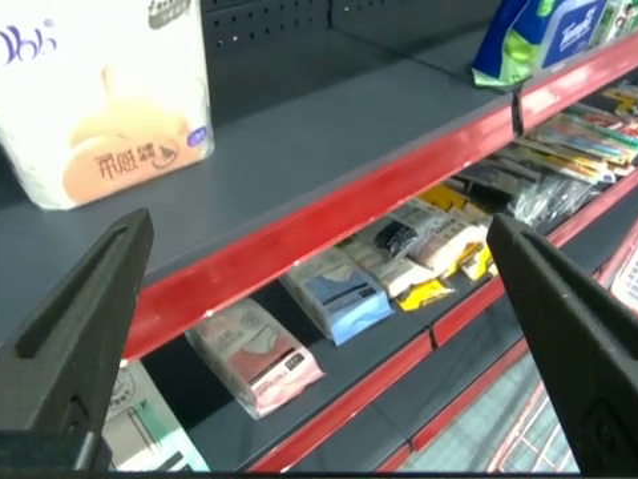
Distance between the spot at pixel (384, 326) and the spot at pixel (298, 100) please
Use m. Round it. 0.43 m.
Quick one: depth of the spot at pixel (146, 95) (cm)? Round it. 31 cm.
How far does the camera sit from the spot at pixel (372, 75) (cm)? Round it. 51 cm.
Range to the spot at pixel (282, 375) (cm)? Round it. 64 cm.
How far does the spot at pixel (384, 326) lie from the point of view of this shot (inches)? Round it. 29 in.
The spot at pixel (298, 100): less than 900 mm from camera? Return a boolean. True
